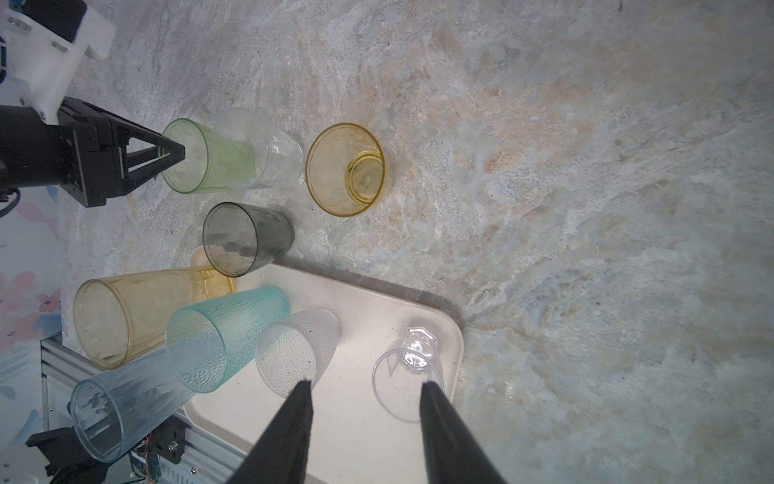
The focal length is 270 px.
**Question:** Seen from the wrist camera, should the robot steer its gripper right or left to approach the pale blue tumbler at pixel (213, 330)?
**Answer:** left

**Question:** Would someone who claims the tall amber tumbler at pixel (125, 308) lies left of the image centre be mistaken?
**Answer:** no

**Question:** Would it be wrong to say the gripper is to the left of the tall amber tumbler at pixel (125, 308) in the wrist camera image?
**Answer:** yes

